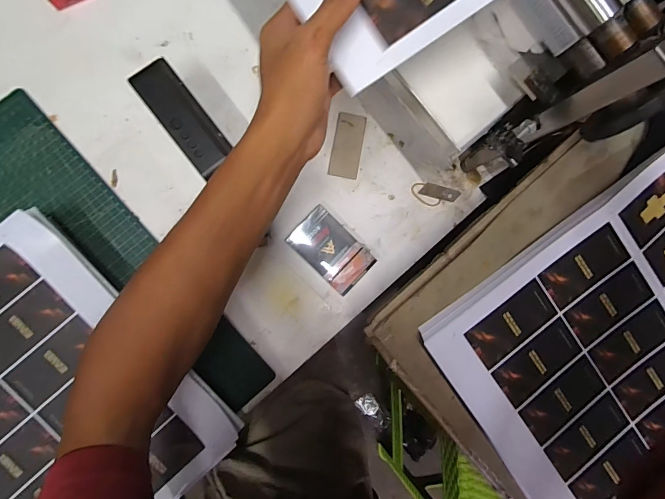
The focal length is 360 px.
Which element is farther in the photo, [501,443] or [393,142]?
[393,142]

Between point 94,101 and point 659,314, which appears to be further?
point 94,101

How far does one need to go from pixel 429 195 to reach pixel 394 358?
21.3 centimetres

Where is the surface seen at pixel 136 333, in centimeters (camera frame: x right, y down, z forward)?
(-13.6, 5.9, 25.3)

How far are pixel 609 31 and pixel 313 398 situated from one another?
52.5cm

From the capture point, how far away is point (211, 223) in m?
0.26

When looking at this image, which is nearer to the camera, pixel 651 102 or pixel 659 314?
pixel 651 102

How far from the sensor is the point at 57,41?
41.3 cm

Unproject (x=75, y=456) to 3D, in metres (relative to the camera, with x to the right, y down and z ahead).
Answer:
(-0.172, 0.138, 0.242)

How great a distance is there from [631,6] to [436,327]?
286 millimetres

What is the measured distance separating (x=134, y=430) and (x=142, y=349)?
5.9 cm

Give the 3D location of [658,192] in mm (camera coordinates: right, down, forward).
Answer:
(351, -62, 390)

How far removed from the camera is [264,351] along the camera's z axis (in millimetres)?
444

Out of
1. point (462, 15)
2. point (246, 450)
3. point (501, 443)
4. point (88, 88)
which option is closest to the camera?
point (462, 15)

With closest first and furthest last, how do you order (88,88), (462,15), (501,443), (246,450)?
(462,15) < (501,443) < (88,88) < (246,450)

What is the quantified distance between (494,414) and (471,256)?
16.0cm

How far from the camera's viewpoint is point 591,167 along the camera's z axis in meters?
0.40

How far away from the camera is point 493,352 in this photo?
36.0cm

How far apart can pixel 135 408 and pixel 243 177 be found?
0.594 feet

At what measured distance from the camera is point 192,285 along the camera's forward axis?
260 mm

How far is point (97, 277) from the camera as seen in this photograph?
39.0cm

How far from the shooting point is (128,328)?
9.93 inches

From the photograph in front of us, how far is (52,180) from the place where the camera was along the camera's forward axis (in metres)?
0.42
